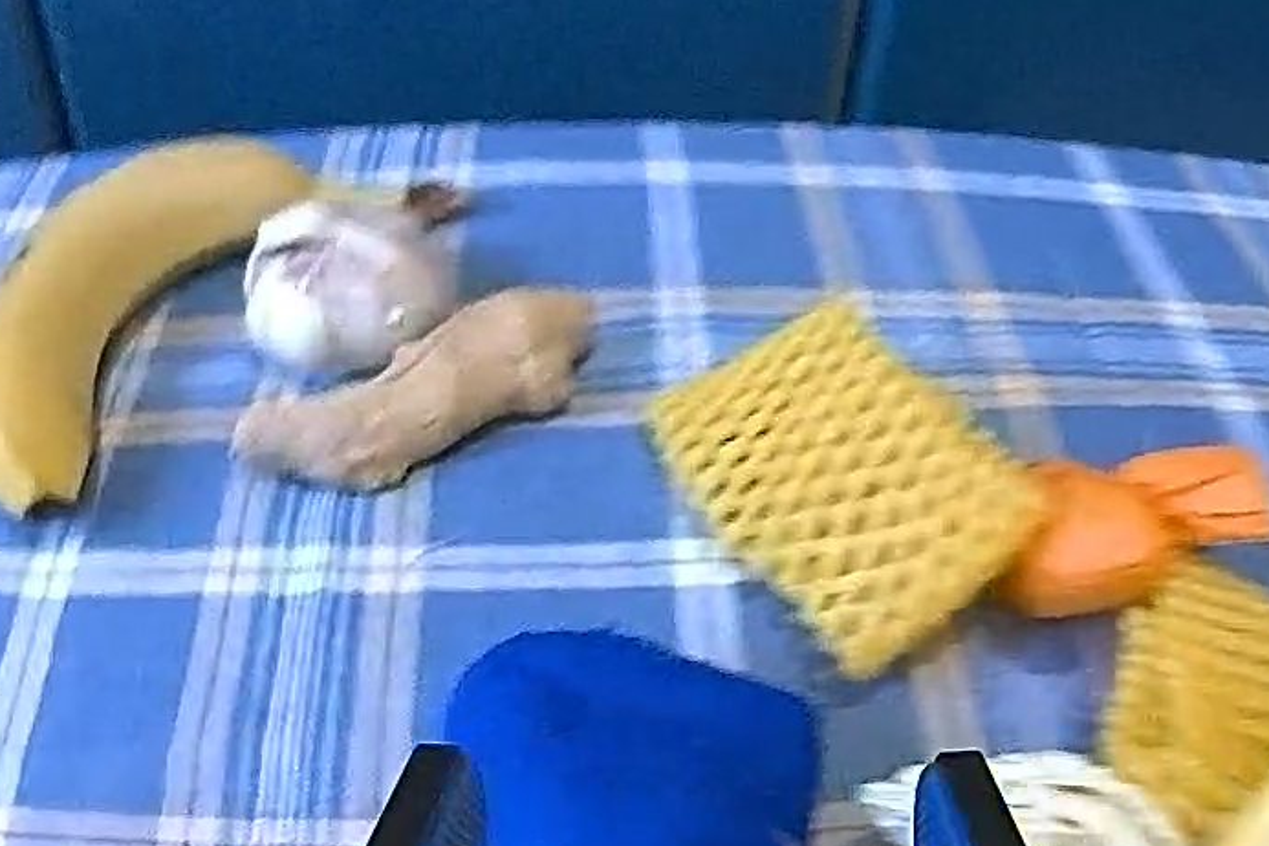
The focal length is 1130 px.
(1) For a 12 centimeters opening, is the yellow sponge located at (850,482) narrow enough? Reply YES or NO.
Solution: YES
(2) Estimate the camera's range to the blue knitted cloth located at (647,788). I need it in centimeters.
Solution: 17.5
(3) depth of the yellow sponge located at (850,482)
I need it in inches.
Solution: 9.1
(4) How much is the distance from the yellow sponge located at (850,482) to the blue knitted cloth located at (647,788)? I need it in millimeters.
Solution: 84
